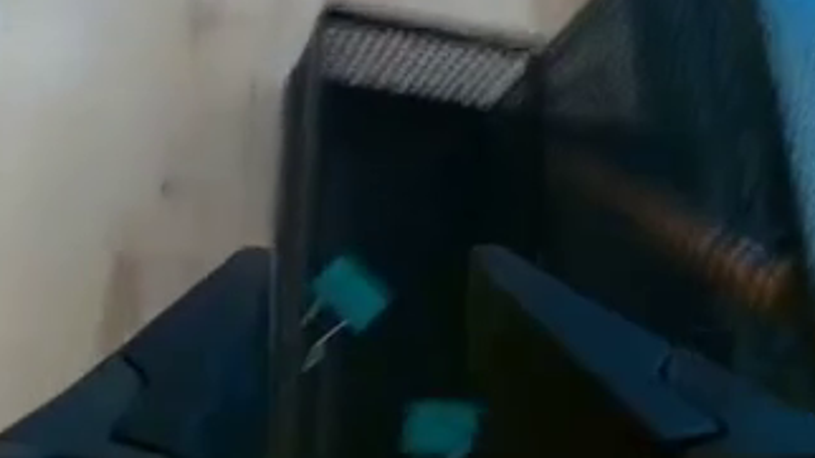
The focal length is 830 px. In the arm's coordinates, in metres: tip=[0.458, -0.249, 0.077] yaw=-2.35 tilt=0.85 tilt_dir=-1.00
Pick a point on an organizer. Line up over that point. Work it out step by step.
Organizer: pixel (418, 64)
Where the gripper would land: (260, 390)
Offset right in the image: about 0.036 m
Offset up in the image: about 0.080 m
Image right, in the arm's axes = (cos(yaw), sin(yaw)) = (cos(-2.35), sin(-2.35)) = (-0.703, -0.711)
Image up, in the arm's axes = (-sin(yaw), cos(yaw)) = (0.711, -0.703)
Move = offset right * image right + offset up * image up = 0.036 * (-0.703, -0.711) + 0.080 * (0.711, -0.703) = (0.032, -0.082) m
Goal = tip + move = (0.458, -0.249) + (0.032, -0.082) = (0.490, -0.331) m
Length of the move = sqrt(0.032^2 + (-0.082)^2) = 0.088 m
Lined up before the move (within 0.02 m)? 0.088 >= 0.02, so no
